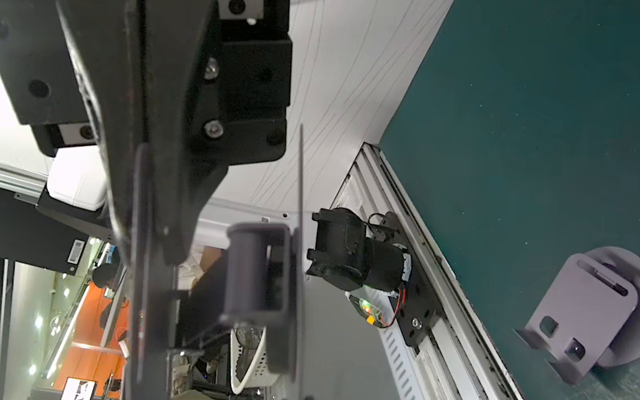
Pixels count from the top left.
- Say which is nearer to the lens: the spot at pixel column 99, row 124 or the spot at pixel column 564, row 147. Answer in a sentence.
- Looking at the spot at pixel column 99, row 124 and the spot at pixel column 564, row 147, what sits nearer the lens is the spot at pixel column 99, row 124.
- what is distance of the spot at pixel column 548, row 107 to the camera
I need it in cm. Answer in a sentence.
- The z-distance from the camera to the spot at pixel column 548, row 107 is 41.9 cm.
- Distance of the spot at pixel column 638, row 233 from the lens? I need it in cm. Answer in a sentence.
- In this image, the depth of the spot at pixel column 638, row 233 is roughly 31.5 cm.
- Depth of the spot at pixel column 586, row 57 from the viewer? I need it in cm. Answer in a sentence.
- The spot at pixel column 586, row 57 lies at roughly 39.6 cm from the camera.
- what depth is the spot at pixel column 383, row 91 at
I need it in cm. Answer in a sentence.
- In camera coordinates, the spot at pixel column 383, row 91 has a depth of 74.2 cm.
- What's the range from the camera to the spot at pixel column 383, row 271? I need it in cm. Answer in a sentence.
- The camera's distance to the spot at pixel column 383, row 271 comes out to 52.9 cm.
